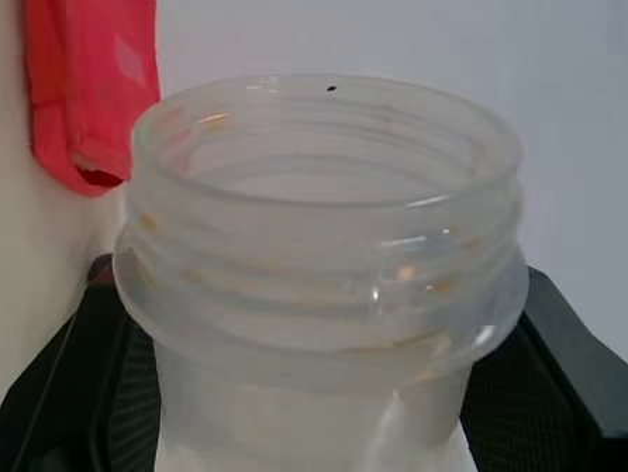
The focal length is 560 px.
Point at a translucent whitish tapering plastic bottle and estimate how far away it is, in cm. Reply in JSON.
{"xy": [285, 374], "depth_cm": 6.5}
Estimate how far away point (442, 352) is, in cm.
6.6
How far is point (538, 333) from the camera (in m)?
0.065
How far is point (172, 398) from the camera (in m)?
0.074
